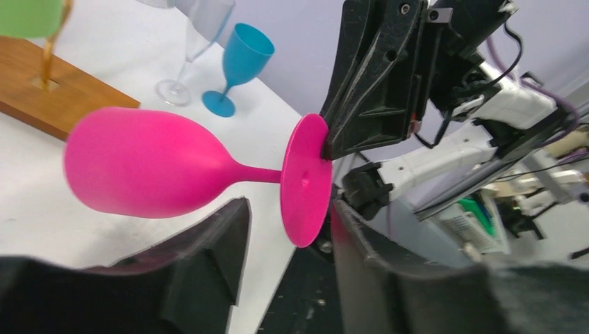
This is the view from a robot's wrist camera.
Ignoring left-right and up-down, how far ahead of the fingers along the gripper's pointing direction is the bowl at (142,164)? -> 18 mm
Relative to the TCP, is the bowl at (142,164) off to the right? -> no
